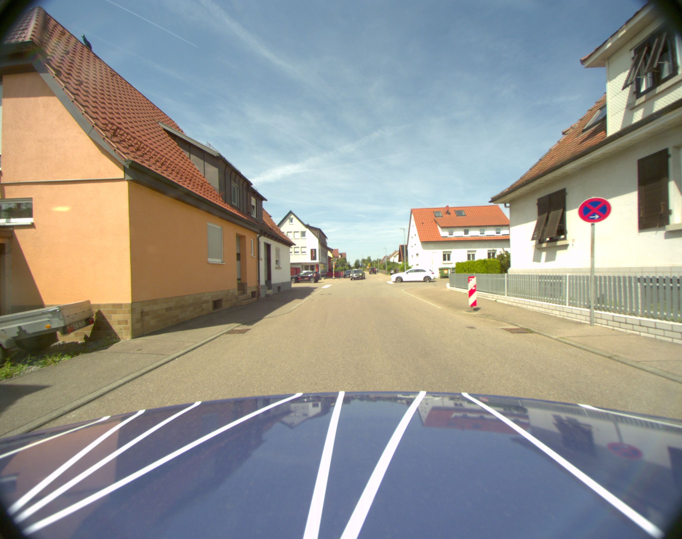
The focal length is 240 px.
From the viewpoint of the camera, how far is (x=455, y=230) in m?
28.7

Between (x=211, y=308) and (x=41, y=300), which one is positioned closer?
(x=41, y=300)

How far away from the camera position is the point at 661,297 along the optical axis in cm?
456

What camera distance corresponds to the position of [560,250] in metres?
7.86

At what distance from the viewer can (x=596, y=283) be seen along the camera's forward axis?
661 centimetres

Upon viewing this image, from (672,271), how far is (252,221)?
1401cm

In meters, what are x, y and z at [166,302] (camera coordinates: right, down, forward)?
(-4.75, 0.82, 6.47)

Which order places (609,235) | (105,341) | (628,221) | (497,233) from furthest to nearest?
(497,233) > (609,235) > (628,221) > (105,341)

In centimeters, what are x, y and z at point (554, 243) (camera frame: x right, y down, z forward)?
(715, -97, 808)

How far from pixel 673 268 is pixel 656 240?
696 millimetres

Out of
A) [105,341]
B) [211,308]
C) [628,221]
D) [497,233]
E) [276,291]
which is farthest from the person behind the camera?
[497,233]

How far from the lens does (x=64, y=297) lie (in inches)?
211

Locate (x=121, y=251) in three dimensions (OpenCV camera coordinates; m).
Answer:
(-4.90, -0.47, 5.31)

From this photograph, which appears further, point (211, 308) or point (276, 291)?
point (276, 291)

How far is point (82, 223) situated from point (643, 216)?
12.8 m

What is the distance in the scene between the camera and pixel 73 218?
5326 millimetres

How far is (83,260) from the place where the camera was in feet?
17.6

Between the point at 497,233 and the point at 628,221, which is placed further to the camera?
the point at 497,233

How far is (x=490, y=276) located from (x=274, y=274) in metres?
12.2

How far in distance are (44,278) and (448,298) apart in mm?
13927

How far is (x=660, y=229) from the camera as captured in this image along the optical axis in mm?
5244

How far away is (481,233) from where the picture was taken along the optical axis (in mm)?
28507

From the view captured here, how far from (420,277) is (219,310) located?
19.3m
